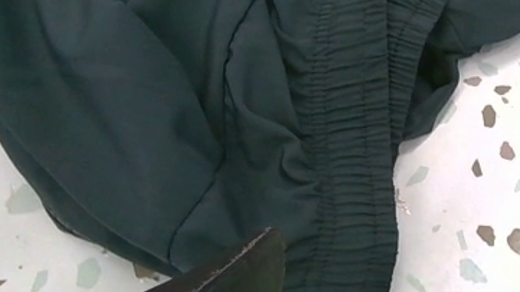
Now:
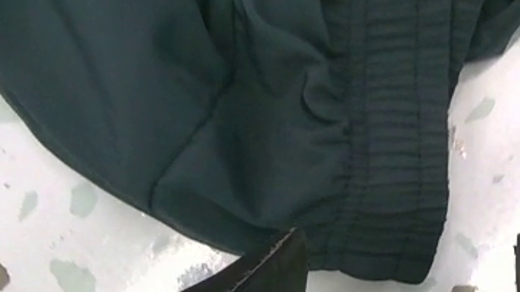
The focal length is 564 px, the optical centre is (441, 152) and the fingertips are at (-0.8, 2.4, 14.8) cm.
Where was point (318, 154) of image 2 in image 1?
[298, 205]
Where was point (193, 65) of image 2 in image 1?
[199, 146]
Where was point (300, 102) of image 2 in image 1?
[279, 171]
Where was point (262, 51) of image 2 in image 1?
[248, 135]
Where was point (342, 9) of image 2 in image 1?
[306, 103]
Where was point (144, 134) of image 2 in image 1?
[166, 196]
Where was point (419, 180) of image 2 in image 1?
[375, 223]
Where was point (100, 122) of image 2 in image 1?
[129, 192]
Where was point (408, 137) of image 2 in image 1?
[364, 192]
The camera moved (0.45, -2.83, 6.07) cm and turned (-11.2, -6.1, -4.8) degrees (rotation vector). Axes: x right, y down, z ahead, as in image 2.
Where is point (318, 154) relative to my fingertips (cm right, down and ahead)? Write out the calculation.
Match in image 1: (298, 205)
Lens distortion: small
Without the rotation = (298, 205) rotated by (11.2, 6.1, 4.8) degrees = (361, 85)
Shift in y = 85 − 154 = -69 px
Pixels from centre = 85 − 152 = -67 px
Depth = (focal length × move down − pixels from centre × move ahead) / shift = (564 × (-2.83) − (-67) × 6.07) / (-69) = (-1596.12 − (-406.69)) / (-69) = -1189.43 / (-69) = 17.2 cm
Right of the camera = (x − centre x) × depth / focal length = (318 − 441) × 17.2 / 564 = -3.8 cm
Down from the camera = (y − centre y) × depth / focal length = (154 − 152) × 17.2 / 564 = 0.1 cm
From the fingertips = (right, down, depth) − fingertips = (-3.8, 0.1, 17.2) − (-0.8, 2.4, 14.8) = (-3.0, -2.3, 2.4) cm
Between the fingers? no
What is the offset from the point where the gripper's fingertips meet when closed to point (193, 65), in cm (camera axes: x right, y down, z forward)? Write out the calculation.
Match in image 1: (199, 146)
Lens distortion: small
Without the rotation = (199, 146) rotated by (11.2, 6.1, 4.8) degrees = (268, 19)
Shift in x = 268 − 193 = 75 px
Pixels from centre = 268 − 441 = -173 px
Depth = (focal length × move right − pixels from centre × move ahead) / shift = (564 × 0.45 − (-173) × 6.07) / 75 = (253.8 − (-1050.11)) / 75 = 1303.91 / 75 = 17.4 cm
Right of the camera = (x − centre x) × depth / focal length = (193 − 441) × 17.4 / 564 = -7.7 cm
Down from the camera = (y − centre y) × depth / focal length = (65 − 152) × 17.4 / 564 = -2.7 cm
From the fingertips = (right, down, depth) − fingertips = (-7.7, -2.7, 17.4) − (-0.8, 2.4, 14.8) = (-6.9, -5.1, 2.6) cm
Between the fingers? no
